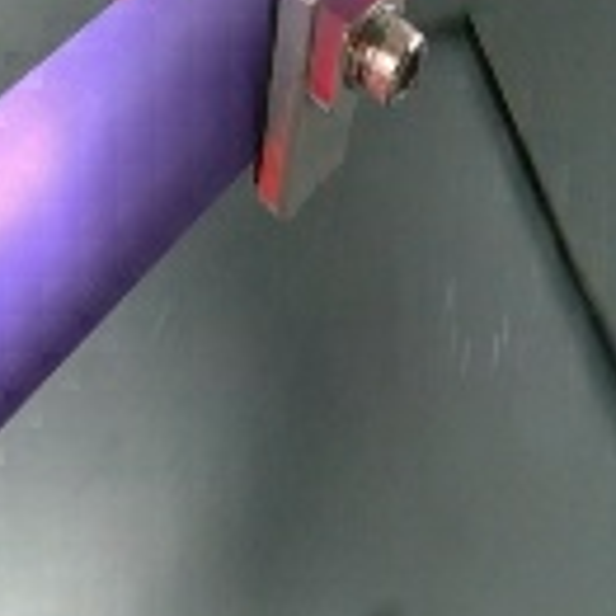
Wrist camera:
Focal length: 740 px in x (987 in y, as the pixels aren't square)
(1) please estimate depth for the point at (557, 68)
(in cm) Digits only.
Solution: 34.8
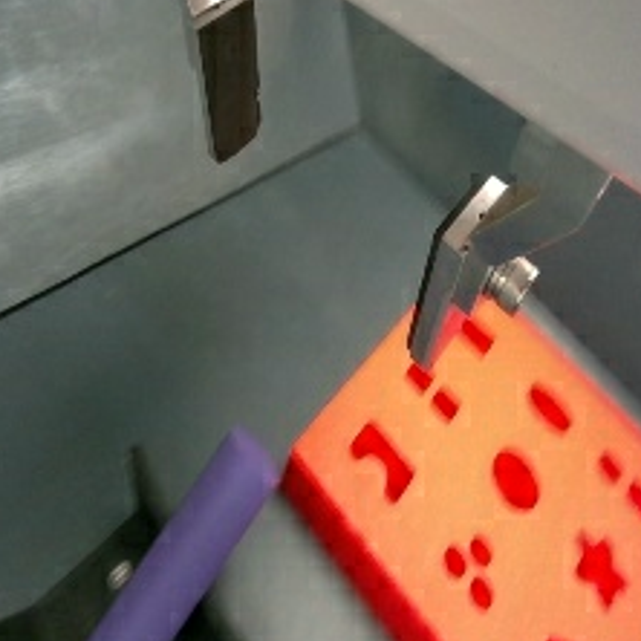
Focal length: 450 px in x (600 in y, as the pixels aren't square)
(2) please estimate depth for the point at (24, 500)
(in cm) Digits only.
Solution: 29.0
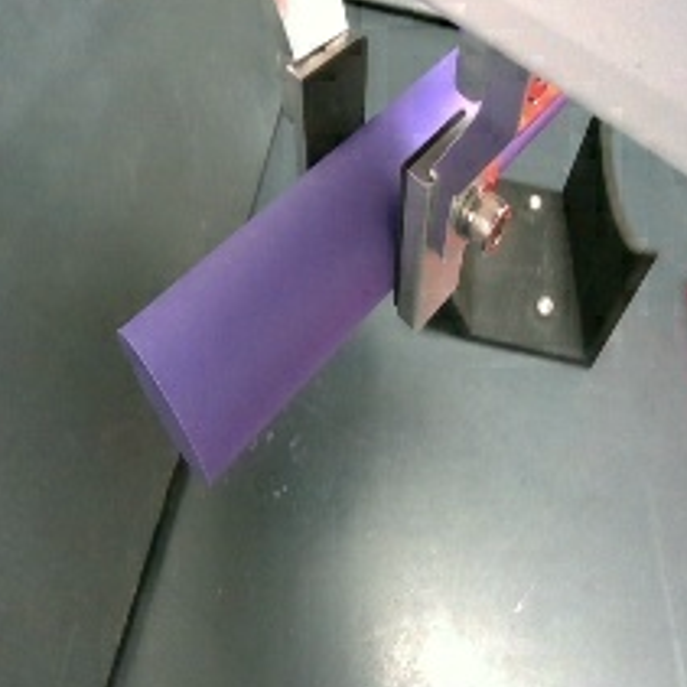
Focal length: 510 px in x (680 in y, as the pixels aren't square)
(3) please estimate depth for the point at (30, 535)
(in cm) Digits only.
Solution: 19.3
